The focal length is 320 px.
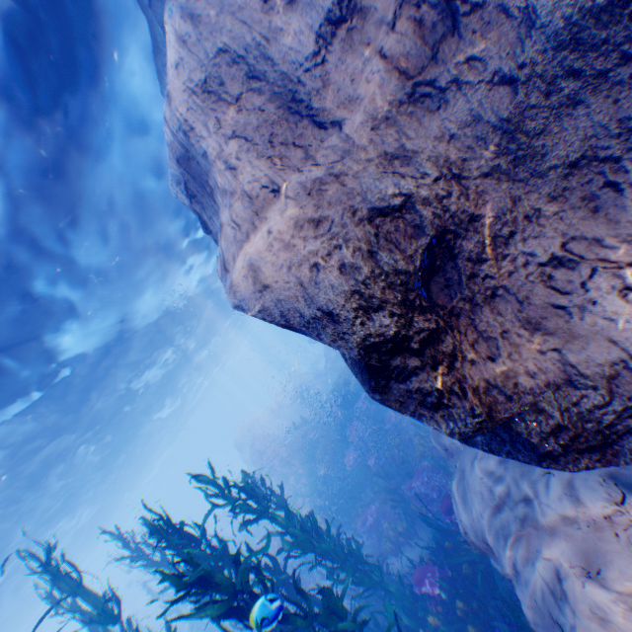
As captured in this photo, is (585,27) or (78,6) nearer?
(585,27)

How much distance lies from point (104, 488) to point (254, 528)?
14.7 metres

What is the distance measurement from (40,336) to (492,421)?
11.8 metres

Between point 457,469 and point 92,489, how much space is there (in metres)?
29.5

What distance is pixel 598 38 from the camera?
2596 millimetres

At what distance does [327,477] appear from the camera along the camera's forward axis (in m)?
16.5

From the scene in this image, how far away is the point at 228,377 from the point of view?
2840 inches

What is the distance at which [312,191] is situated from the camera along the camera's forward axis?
3.12 m

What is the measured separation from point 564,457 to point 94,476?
2910 centimetres

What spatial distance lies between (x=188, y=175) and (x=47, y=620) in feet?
222

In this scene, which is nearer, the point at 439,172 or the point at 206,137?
the point at 439,172

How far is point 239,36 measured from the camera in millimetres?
3992

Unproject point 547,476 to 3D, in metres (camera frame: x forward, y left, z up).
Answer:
(3.38, -2.48, -1.72)

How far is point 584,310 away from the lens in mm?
2645

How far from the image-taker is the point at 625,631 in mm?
2586

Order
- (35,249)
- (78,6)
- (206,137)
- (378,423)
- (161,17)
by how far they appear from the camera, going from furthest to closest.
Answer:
1. (378,423)
2. (35,249)
3. (161,17)
4. (78,6)
5. (206,137)

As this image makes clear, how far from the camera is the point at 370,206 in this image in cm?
282

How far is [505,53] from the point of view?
2.83m

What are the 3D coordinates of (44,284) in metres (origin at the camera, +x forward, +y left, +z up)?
(8.42, 7.22, 0.83)

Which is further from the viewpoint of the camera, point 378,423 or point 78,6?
point 378,423

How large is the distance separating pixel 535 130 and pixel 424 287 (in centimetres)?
176

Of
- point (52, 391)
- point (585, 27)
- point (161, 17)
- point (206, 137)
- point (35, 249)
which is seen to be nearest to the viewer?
point (585, 27)

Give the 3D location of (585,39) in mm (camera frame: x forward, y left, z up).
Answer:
(2623, -2234, 2291)
